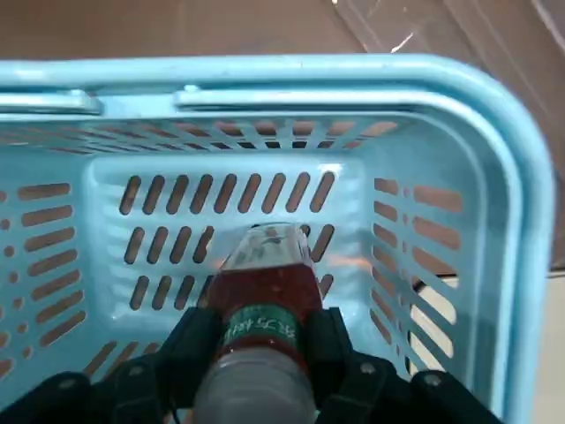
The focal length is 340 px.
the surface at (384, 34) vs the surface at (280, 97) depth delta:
16.0 centimetres
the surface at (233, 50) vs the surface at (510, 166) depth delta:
16.1 centimetres
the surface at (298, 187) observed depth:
30.8 centimetres
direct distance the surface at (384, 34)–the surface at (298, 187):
14.8 centimetres
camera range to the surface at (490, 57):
28.8 centimetres
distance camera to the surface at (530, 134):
12.5 centimetres
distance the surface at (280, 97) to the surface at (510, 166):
9.2 centimetres
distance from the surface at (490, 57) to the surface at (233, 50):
21.9 centimetres
